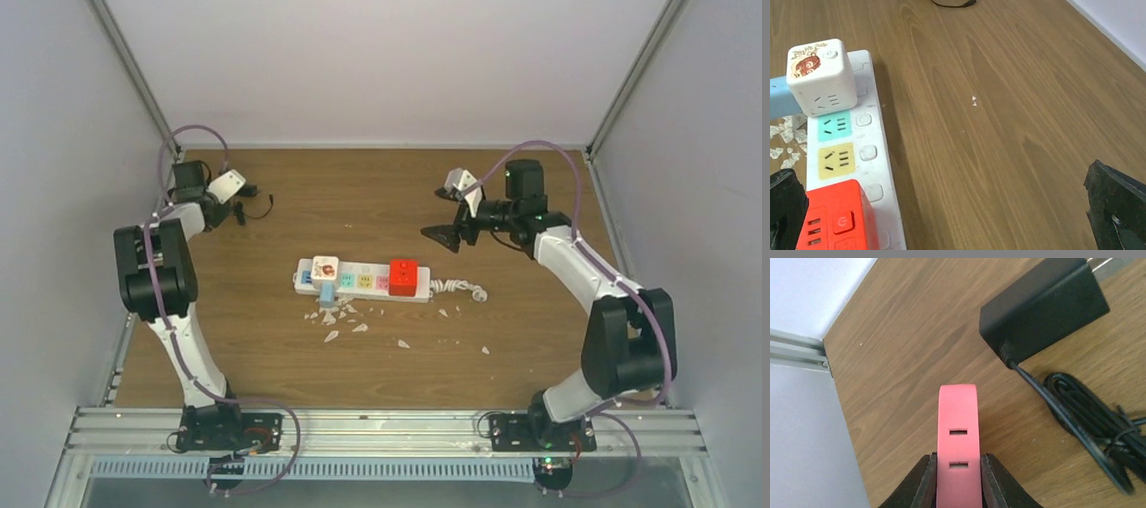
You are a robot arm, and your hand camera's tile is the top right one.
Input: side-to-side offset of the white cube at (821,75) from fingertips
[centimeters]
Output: 11.8 centimeters to the left, roughly.
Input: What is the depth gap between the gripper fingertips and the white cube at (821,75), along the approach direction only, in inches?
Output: Close to 7.4 inches.
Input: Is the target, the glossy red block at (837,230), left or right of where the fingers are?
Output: For the glossy red block at (837,230), it's left.
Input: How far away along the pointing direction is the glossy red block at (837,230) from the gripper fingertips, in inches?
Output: I'd say 2.3 inches.
